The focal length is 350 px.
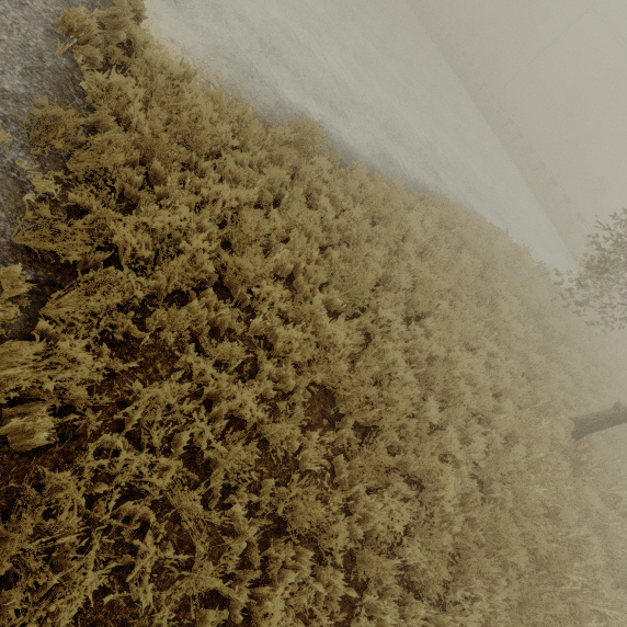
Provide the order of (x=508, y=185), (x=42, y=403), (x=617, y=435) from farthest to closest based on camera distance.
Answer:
(x=508, y=185) → (x=617, y=435) → (x=42, y=403)

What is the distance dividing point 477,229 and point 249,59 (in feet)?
29.4

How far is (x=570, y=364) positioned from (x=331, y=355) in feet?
31.9

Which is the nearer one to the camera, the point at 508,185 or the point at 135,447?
the point at 135,447

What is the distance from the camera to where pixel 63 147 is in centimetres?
388

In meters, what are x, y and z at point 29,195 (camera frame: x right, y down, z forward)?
(-2.81, -1.17, 3.46)

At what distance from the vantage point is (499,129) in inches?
1151

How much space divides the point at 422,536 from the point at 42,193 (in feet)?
19.7

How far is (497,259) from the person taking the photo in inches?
443

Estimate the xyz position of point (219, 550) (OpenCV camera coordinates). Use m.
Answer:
(-0.90, 2.27, 3.44)

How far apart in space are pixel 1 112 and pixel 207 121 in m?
2.71

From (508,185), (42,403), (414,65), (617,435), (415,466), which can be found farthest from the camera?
(414,65)

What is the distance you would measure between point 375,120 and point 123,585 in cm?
1422

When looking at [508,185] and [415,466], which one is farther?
[508,185]

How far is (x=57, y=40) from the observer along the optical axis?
464 centimetres

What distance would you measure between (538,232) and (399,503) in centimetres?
2147

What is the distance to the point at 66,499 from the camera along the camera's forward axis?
9.15 ft

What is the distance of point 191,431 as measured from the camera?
344cm

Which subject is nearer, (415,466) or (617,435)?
(415,466)

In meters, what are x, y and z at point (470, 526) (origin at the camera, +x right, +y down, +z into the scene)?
(2.38, 3.22, 5.39)

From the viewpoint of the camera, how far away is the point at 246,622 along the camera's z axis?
3.30 m
